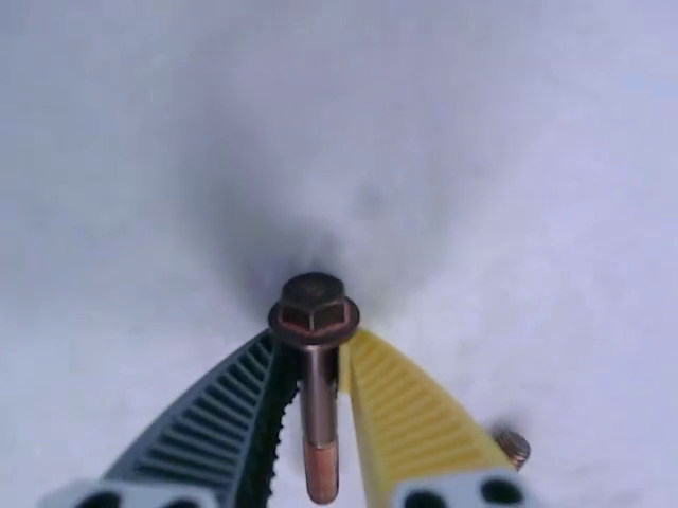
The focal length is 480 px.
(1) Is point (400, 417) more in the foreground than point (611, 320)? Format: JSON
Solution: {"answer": true}
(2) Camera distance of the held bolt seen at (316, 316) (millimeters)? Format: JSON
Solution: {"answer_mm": 104}
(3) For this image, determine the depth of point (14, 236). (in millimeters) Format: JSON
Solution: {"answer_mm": 115}
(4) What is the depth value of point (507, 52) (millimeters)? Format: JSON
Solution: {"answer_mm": 101}
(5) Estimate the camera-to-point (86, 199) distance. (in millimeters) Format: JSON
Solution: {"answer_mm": 112}
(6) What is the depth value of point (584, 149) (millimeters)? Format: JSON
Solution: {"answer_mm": 108}
